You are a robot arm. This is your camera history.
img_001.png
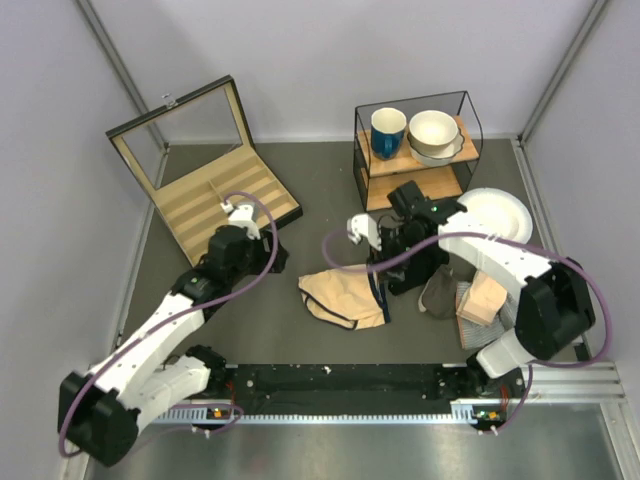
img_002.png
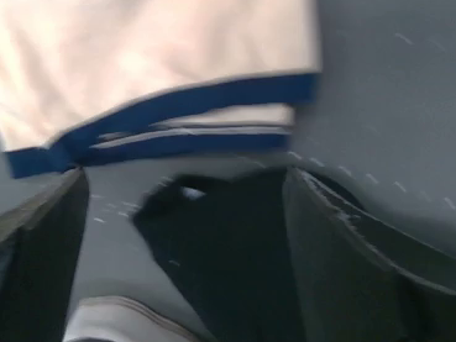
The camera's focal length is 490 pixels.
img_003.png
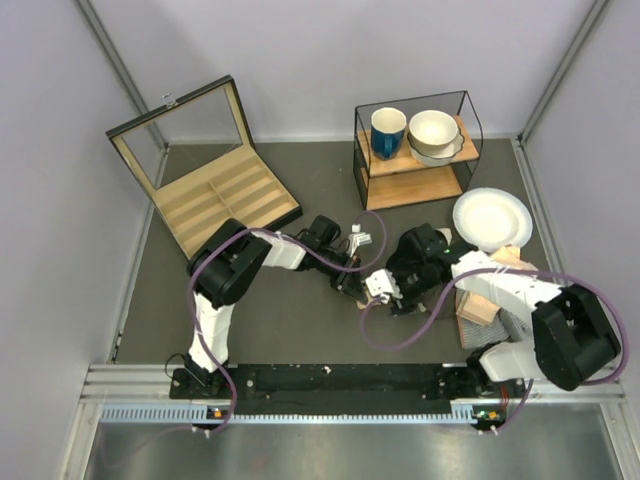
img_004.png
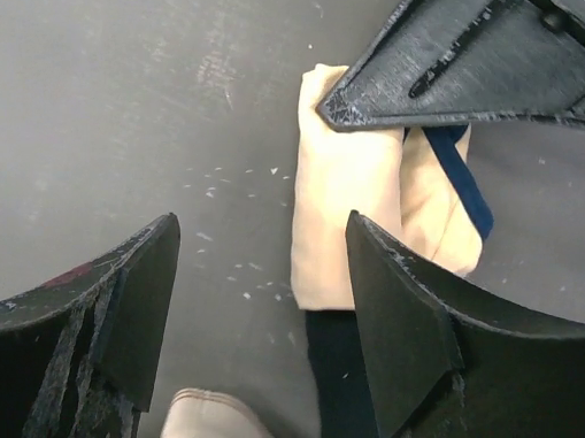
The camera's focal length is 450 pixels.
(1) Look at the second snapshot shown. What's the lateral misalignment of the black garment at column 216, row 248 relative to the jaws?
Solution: right: 1.3 centimeters
